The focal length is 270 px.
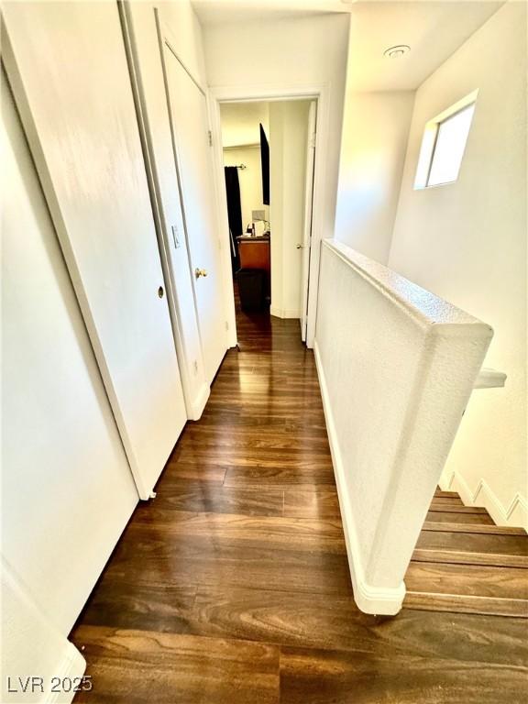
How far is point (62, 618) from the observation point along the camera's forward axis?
88 cm

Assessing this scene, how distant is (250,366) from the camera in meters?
2.60

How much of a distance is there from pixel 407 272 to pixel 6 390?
3584 millimetres

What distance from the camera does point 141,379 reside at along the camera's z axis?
126 centimetres

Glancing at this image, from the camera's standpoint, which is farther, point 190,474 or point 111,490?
point 190,474

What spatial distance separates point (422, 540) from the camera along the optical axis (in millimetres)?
1188

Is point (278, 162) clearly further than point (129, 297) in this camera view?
Yes

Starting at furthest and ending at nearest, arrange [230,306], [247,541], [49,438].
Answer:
[230,306], [247,541], [49,438]

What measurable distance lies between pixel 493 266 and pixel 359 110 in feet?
9.06

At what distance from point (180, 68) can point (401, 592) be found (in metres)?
2.68

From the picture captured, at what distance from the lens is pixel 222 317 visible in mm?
2586

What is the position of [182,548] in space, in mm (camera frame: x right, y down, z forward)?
(-350, 847, 1165)

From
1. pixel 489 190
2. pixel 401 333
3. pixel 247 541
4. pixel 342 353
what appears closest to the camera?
pixel 401 333

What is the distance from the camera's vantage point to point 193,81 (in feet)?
5.76

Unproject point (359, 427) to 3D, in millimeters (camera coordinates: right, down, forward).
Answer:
(376, 297, 1062)

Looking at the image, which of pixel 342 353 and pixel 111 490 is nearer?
pixel 111 490

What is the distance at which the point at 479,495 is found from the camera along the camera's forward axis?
171 centimetres

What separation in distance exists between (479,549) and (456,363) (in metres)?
1.17

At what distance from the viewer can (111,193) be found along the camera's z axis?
103cm

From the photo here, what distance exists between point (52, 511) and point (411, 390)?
3.57ft

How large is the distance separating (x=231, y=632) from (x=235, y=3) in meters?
3.18

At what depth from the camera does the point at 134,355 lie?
1.20 metres

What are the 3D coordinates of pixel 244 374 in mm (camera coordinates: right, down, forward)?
(-180, 205, 2467)
